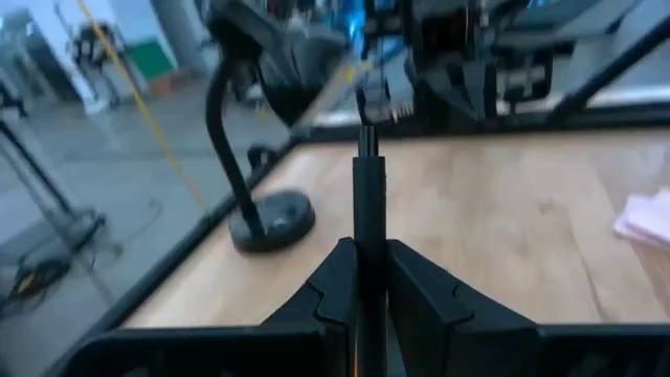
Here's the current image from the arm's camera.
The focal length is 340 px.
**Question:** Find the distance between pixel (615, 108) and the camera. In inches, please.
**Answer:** 22.2 inches.

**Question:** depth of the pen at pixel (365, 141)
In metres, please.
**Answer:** 0.105 metres.

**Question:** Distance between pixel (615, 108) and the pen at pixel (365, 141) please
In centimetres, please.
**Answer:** 65.9 centimetres.

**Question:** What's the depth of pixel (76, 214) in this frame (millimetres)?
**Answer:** 2508 millimetres.

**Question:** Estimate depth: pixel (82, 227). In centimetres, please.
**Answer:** 246.8 centimetres.

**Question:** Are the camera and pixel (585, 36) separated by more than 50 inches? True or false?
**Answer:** False.

